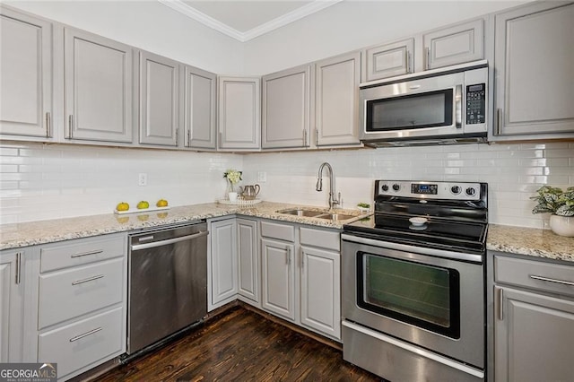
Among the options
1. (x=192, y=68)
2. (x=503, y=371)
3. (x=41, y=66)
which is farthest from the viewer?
(x=192, y=68)

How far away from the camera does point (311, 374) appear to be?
1.90 meters

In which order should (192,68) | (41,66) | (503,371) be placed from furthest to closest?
(192,68), (41,66), (503,371)

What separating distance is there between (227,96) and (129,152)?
1.04 metres

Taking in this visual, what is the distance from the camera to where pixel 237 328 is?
244cm

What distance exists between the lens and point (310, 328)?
224 cm

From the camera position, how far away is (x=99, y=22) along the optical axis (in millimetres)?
2352

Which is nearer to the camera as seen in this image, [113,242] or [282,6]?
[113,242]

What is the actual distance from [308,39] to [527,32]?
1.88 meters

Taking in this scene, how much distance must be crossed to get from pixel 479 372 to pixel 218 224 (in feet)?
6.60

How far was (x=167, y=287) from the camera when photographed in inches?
85.4

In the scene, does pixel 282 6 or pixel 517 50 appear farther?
pixel 282 6

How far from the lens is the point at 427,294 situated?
169 centimetres

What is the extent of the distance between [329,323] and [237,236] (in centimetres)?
111

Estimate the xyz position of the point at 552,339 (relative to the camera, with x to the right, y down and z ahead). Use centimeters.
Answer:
(123, 69, 137)

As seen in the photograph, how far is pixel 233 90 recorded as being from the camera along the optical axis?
292cm

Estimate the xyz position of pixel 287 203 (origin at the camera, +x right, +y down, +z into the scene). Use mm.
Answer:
(5, 130, 3160)

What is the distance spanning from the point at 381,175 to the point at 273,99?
1.24 meters

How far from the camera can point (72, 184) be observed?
222 cm

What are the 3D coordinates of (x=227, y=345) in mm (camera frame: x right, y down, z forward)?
(-443, 1150, 2195)

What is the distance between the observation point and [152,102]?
238 cm

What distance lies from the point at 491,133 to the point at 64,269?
2607 millimetres

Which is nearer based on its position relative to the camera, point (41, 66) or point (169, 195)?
point (41, 66)
